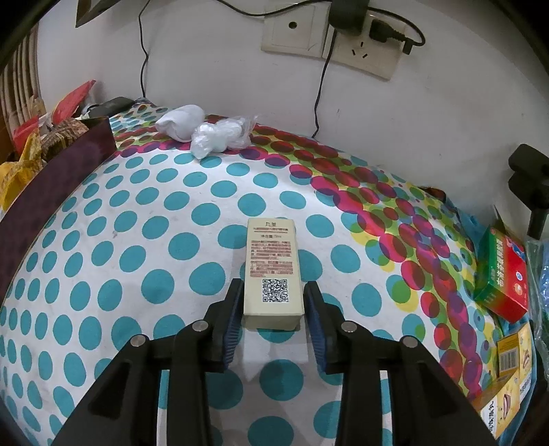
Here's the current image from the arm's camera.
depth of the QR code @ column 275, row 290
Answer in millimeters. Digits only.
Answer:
102
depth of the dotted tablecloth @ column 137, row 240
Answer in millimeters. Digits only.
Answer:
142
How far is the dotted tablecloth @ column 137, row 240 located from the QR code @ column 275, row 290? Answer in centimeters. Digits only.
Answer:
11.8
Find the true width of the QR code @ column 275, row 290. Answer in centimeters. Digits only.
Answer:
1.3
